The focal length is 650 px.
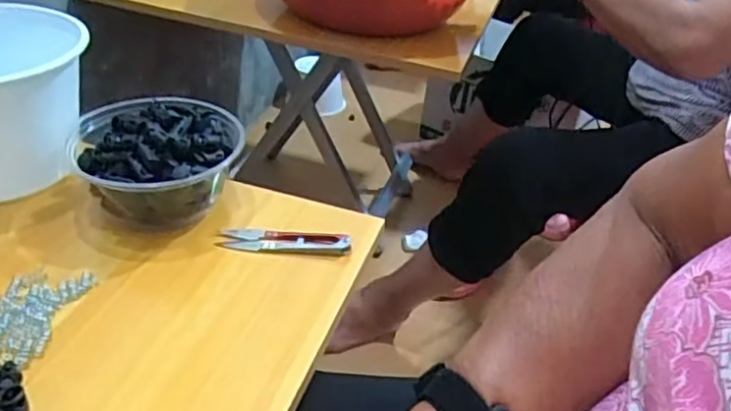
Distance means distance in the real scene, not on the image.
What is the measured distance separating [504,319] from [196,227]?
0.898 feet

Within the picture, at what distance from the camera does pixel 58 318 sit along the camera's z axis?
1.402 feet

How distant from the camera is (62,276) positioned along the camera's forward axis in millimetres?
460

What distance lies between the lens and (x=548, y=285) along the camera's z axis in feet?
1.11

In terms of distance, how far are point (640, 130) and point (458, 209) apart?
29.0 cm

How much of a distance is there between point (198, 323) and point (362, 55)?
52.1 centimetres

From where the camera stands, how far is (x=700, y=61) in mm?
753

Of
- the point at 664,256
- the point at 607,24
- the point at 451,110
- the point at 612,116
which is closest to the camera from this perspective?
the point at 664,256

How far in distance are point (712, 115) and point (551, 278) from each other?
0.68m

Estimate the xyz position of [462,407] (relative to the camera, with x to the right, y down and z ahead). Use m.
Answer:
(0.047, 0.097, 0.317)

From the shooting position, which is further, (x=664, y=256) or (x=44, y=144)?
(x=44, y=144)

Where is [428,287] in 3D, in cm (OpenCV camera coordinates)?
(10.5, 13.4, 106.5)

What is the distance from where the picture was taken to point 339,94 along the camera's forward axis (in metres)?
1.76

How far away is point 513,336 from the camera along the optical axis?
0.33 metres

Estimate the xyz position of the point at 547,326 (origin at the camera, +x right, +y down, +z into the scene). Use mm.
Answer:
(92, 61, 325)

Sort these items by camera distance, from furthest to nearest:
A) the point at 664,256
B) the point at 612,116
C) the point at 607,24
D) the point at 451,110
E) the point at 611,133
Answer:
the point at 451,110 → the point at 612,116 → the point at 611,133 → the point at 607,24 → the point at 664,256

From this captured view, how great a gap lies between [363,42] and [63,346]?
0.58 meters

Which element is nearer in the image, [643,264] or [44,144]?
[643,264]

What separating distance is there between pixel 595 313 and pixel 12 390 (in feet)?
1.04

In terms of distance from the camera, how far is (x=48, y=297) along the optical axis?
1.438 ft

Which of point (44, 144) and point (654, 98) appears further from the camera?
point (654, 98)

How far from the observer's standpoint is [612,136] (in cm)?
92.6

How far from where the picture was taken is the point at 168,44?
132.1 centimetres
